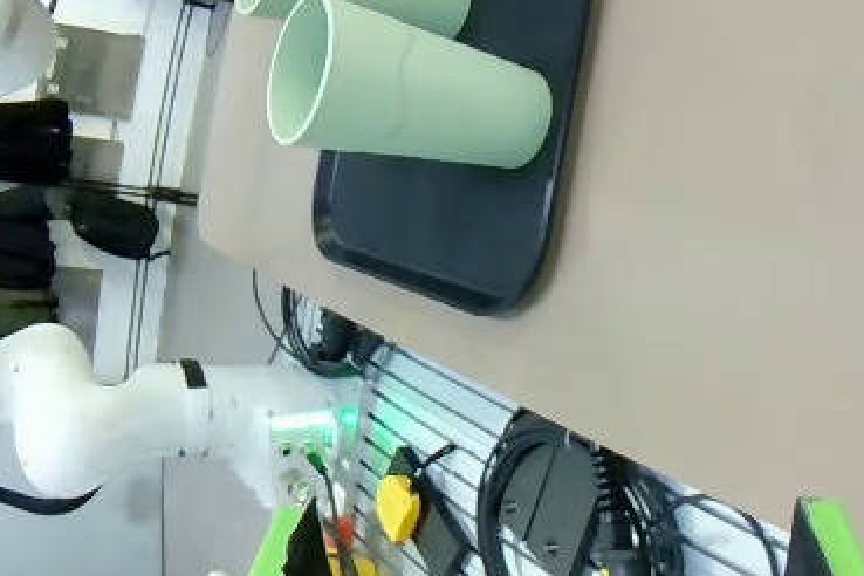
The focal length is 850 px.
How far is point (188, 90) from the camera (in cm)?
405.6
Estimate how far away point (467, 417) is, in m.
0.824
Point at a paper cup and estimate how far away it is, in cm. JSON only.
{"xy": [359, 83], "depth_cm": 43.1}
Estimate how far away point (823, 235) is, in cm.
37.3
